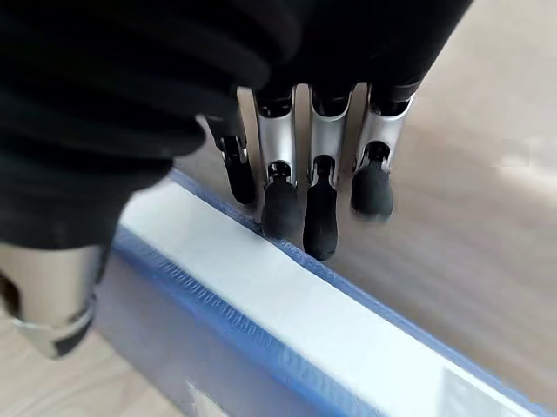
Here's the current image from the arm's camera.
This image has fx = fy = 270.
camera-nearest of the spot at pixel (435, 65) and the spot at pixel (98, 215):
spot at pixel (98, 215)
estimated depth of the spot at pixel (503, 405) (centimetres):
10.0
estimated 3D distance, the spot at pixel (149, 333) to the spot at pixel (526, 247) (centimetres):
20.4
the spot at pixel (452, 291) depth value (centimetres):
15.5
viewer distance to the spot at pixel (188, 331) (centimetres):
12.1
